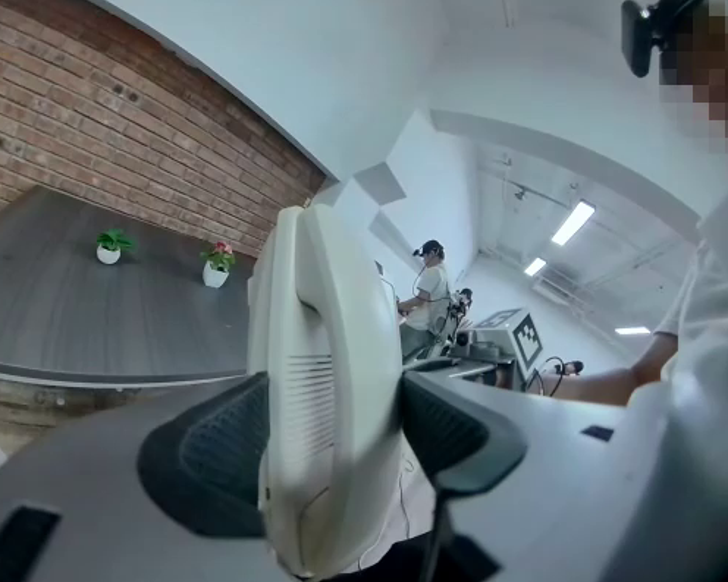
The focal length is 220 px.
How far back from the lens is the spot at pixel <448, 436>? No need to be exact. Approximately 7 centimetres
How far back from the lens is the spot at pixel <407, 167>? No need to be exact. Approximately 124 centimetres
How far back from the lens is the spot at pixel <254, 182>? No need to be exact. Approximately 95 centimetres
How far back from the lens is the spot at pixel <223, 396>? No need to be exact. Approximately 6 centimetres
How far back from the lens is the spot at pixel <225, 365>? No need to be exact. Approximately 43 centimetres
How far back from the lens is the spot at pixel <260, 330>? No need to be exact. Approximately 9 centimetres
